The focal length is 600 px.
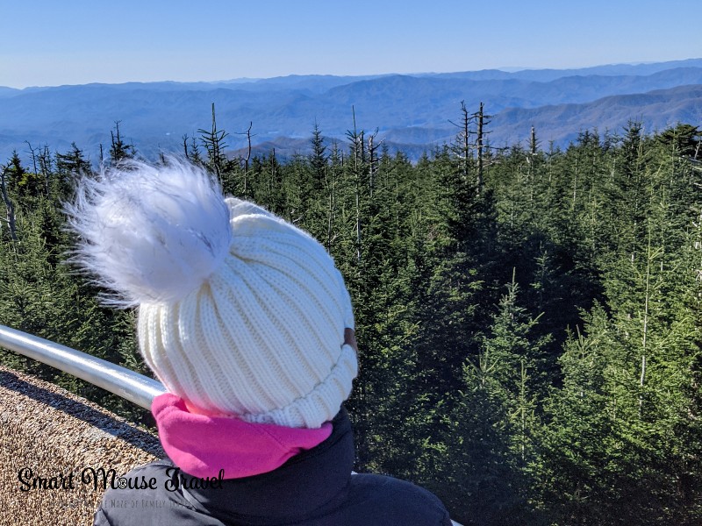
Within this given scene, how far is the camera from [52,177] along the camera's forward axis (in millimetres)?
42281

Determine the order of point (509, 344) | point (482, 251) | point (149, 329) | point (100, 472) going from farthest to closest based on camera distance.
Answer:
point (482, 251)
point (509, 344)
point (100, 472)
point (149, 329)

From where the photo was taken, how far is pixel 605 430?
14484 millimetres

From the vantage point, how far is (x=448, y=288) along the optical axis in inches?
1011

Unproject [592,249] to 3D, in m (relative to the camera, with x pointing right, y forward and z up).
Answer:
(12.91, 32.25, 0.73)

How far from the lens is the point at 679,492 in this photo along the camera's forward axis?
1378 cm

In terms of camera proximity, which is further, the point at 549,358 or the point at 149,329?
the point at 549,358

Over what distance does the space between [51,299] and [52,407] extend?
52.8 feet

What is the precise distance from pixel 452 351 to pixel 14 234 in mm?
18578

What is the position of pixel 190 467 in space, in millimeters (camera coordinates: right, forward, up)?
(-299, 1127, -382)

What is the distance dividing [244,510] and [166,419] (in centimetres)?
23

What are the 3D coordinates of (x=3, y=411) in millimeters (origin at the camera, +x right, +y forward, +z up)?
(-1790, 3115, -767)

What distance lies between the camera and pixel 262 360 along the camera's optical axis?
3.66 feet

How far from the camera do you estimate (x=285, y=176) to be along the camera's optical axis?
45.6 m

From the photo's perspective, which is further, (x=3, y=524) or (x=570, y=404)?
(x=570, y=404)

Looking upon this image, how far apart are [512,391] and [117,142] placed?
22.8 meters

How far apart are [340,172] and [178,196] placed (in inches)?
891

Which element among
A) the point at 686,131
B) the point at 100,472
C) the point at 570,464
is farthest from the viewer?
the point at 686,131

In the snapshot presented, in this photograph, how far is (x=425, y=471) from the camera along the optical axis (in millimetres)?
16484

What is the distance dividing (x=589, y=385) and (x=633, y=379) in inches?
70.8

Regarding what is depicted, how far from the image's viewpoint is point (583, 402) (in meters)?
14.9

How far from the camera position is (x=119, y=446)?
2.68m

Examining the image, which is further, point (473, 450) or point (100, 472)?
point (473, 450)
